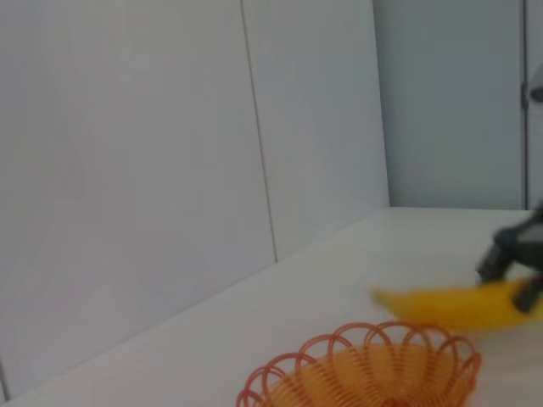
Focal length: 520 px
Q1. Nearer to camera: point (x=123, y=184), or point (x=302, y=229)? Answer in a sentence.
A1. Point (x=123, y=184) is closer to the camera.

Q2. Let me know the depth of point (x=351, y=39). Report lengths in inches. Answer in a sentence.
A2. Point (x=351, y=39) sits about 35.5 inches away.

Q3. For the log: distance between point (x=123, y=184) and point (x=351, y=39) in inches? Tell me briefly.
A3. Roughly 20.7 inches.

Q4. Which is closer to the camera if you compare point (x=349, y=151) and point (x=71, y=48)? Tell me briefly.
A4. point (x=71, y=48)

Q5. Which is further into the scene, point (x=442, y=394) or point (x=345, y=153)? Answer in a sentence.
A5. I'd go with point (x=345, y=153).

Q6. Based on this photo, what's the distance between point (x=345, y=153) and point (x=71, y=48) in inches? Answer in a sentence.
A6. That's roughly 20.4 inches.

